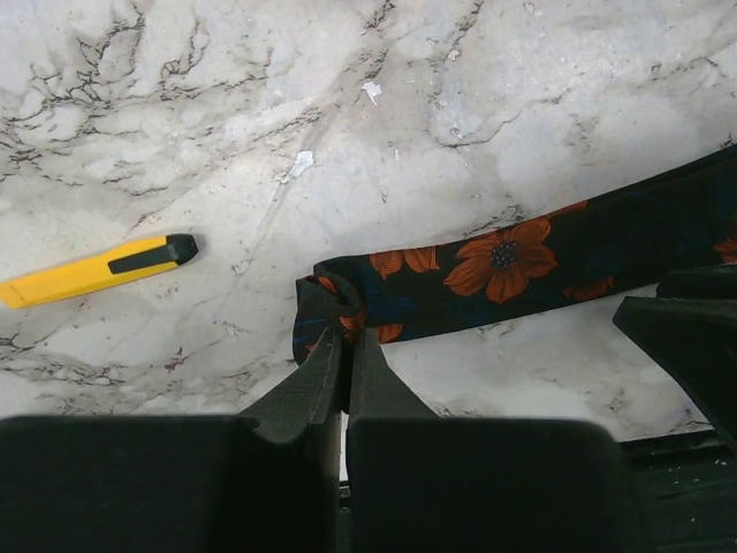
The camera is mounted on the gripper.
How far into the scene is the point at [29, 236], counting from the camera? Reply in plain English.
It's about 20.7 cm away.
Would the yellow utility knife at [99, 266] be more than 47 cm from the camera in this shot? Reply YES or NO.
NO
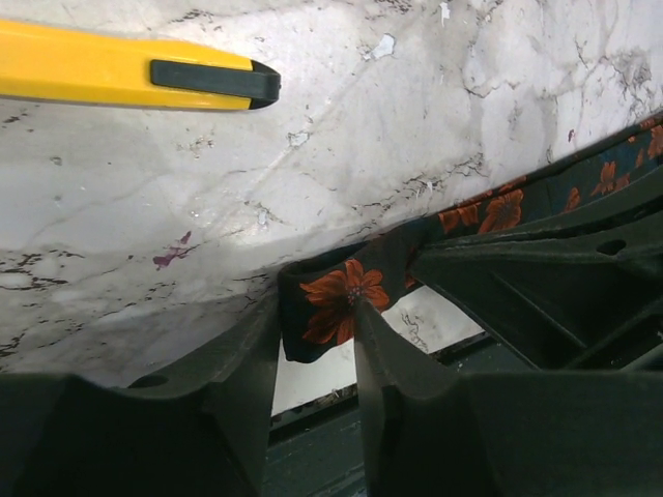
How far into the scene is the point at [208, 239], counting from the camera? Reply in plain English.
It's about 13.3 cm away.
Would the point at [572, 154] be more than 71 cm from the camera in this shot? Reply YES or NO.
NO
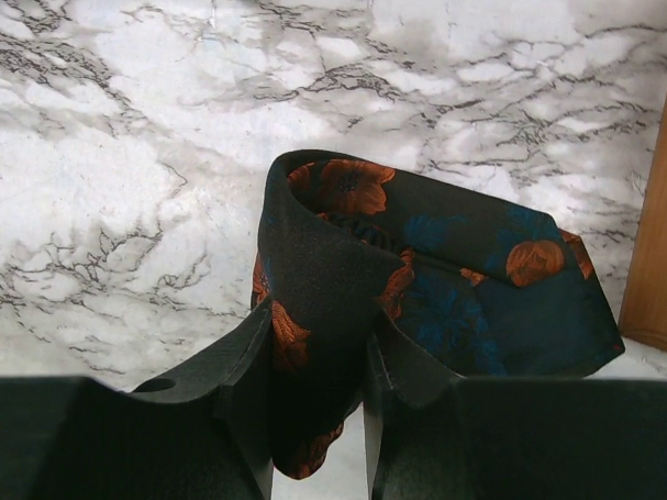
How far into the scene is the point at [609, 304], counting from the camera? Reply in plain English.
It's about 19.0 cm away.
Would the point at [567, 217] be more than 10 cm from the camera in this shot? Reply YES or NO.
YES
